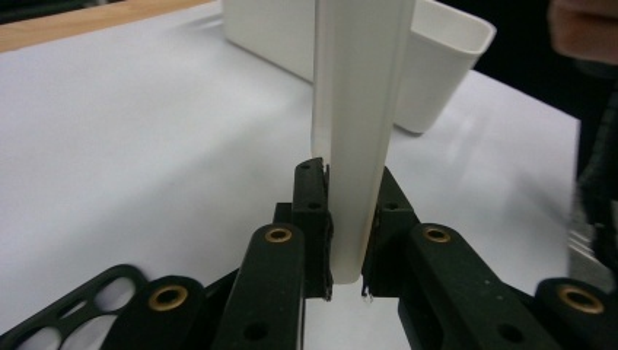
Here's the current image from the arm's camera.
* **depth order the spot at (79, 245) vs the spot at (251, 124) - farther:** the spot at (251, 124)
* **distance from camera to the spot at (306, 231):** 8.2 cm
* **the spot at (178, 231)/the spot at (481, 76) closer to camera:** the spot at (178, 231)
* **the spot at (484, 196) camera range:** 28.3 cm
* **distance the spot at (79, 245) to the spot at (251, 124):** 15.8 cm
